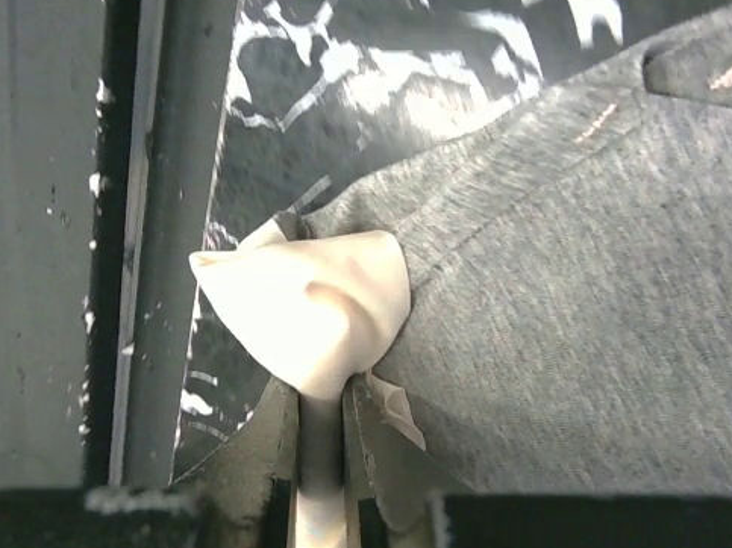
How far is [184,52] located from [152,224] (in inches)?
2.28

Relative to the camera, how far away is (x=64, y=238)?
194mm

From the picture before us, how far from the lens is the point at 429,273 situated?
0.13 meters

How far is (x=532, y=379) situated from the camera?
12.2cm

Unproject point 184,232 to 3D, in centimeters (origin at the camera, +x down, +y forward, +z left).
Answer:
(-1.4, 19.3, 6.0)

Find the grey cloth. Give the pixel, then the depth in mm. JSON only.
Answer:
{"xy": [599, 291], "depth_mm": 112}

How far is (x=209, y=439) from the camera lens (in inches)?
7.43

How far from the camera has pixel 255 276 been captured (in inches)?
4.90

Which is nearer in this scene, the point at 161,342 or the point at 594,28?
the point at 594,28

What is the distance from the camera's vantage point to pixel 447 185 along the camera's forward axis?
0.12 metres

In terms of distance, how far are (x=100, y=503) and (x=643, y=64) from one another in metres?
0.10

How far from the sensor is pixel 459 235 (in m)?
0.12

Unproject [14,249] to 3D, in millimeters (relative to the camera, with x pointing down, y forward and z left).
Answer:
(-9, 208, 127)

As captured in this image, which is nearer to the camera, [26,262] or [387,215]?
[387,215]

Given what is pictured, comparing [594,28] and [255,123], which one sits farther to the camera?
[255,123]

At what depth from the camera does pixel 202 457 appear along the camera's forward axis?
0.19 m

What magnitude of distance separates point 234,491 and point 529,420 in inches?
2.84

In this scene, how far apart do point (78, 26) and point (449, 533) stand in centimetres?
17.9
